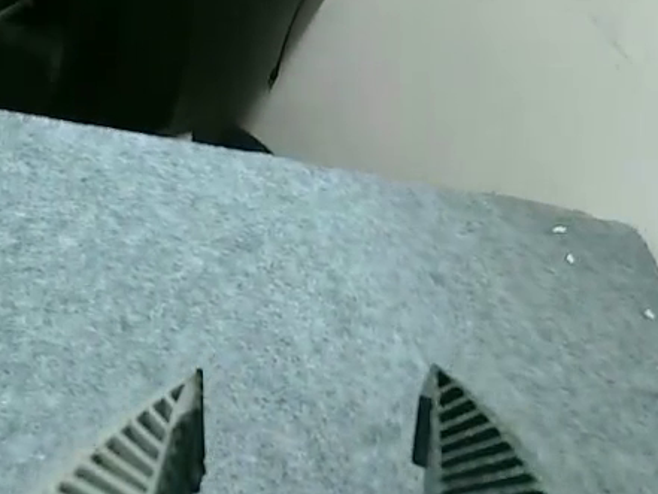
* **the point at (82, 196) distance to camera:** 11.8 inches
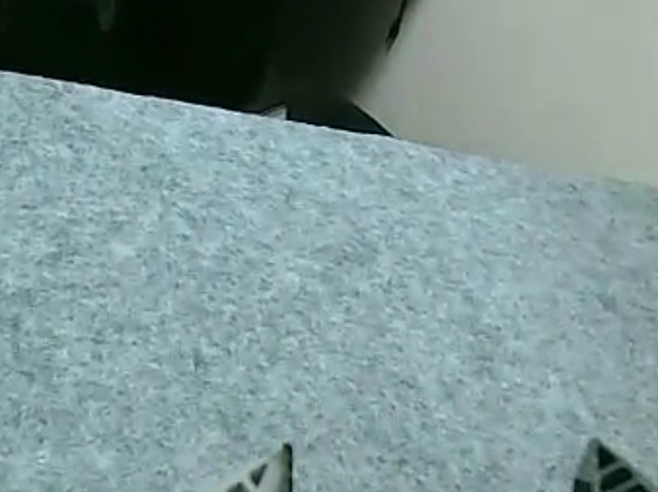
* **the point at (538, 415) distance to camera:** 11.1 inches
